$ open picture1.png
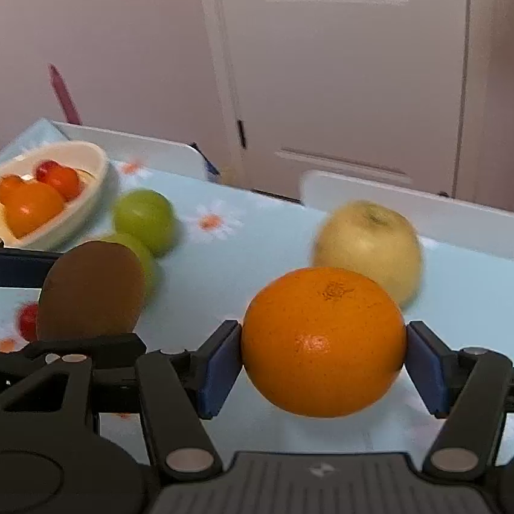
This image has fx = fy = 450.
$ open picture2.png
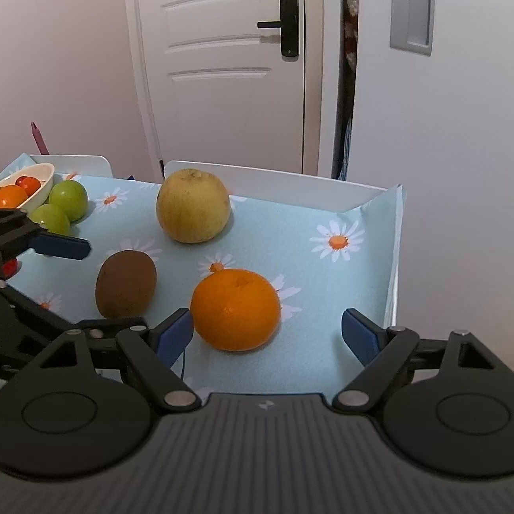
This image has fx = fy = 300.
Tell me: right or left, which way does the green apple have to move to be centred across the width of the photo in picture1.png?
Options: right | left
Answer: right
